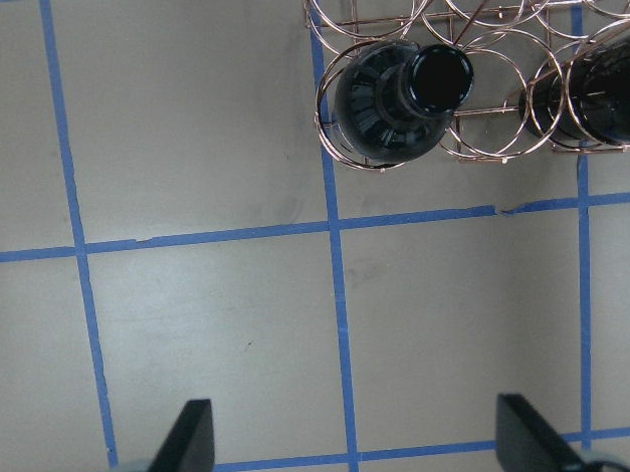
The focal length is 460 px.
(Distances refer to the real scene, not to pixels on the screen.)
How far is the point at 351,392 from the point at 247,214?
0.670 ft

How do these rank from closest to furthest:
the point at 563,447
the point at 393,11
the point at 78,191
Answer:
the point at 563,447 → the point at 393,11 → the point at 78,191

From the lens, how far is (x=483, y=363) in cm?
45.9

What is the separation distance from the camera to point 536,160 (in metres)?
0.43

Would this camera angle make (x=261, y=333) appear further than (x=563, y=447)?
Yes

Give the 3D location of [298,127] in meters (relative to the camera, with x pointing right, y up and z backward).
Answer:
(-0.015, 0.101, -0.431)

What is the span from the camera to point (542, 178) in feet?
1.42

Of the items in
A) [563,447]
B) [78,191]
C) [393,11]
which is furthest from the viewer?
[78,191]

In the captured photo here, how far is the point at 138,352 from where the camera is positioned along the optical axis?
1.518 ft

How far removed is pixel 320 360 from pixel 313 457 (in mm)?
104

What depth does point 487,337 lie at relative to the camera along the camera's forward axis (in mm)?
455

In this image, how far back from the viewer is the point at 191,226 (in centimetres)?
44.5

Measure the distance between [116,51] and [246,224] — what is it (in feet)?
0.65

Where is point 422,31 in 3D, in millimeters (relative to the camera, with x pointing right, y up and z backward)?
(97, 185, -417)

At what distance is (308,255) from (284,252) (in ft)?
0.08

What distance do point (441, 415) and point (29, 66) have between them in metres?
0.52

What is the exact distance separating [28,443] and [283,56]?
1.520 feet

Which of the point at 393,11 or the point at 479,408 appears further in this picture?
the point at 479,408

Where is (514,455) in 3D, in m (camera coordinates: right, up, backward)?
(0.057, -0.063, -0.132)

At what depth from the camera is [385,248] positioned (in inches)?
17.51

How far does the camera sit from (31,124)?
43.4 cm

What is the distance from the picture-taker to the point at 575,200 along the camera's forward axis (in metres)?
0.43

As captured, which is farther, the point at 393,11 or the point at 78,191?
the point at 78,191
